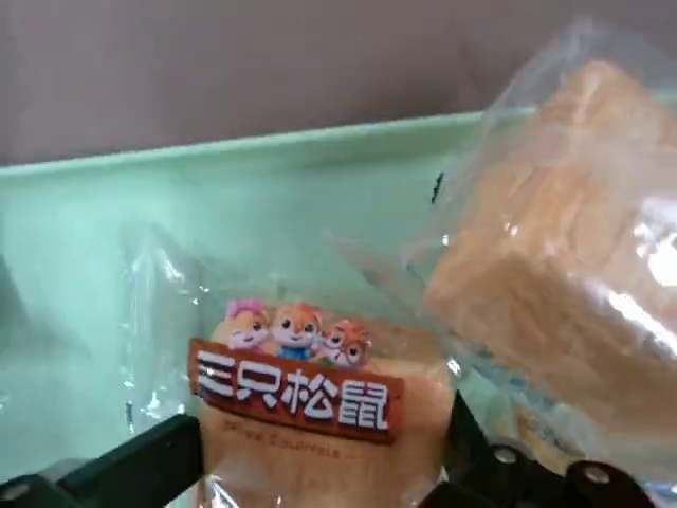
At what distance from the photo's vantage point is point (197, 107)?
14.8 centimetres

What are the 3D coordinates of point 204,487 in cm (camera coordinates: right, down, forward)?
(-4.1, 6.9, 12.4)

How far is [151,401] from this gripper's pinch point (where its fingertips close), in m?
0.068

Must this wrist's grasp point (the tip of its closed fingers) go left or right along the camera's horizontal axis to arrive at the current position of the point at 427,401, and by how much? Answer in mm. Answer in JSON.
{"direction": "right", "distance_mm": 32}

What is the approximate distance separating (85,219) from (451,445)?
14.8 centimetres

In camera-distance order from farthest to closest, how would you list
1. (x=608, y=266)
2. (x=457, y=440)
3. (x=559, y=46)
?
(x=559, y=46) → (x=457, y=440) → (x=608, y=266)

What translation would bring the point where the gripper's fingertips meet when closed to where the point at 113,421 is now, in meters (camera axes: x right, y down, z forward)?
(-0.083, 0.015, 0.008)

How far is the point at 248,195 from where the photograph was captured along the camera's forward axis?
0.149 metres

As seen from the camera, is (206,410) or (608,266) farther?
(206,410)

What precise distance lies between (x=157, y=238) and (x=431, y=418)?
4.47 inches

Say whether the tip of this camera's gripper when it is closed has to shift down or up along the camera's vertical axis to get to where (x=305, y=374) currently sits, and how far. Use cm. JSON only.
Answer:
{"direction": "up", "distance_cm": 1.9}

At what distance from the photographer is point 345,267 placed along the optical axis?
154 mm

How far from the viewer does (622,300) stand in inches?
3.47

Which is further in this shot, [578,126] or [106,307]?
[106,307]

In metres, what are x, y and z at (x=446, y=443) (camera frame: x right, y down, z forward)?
(0.031, 0.054, 0.119)

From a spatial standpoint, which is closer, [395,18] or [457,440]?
[457,440]

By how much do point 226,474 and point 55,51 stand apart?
6.17 inches

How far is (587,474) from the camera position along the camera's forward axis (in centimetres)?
8.9

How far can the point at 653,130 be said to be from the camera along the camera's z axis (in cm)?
9.8

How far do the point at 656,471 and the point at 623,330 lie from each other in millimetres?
52

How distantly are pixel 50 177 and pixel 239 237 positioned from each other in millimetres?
71

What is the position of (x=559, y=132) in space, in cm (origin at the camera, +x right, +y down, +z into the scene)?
(5.2, -3.0, 9.7)

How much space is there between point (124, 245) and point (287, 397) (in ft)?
0.290

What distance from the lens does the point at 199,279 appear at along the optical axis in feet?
0.508

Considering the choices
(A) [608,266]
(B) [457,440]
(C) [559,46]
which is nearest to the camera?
(A) [608,266]

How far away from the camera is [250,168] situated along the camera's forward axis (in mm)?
148

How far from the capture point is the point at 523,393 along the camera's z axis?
0.111 metres
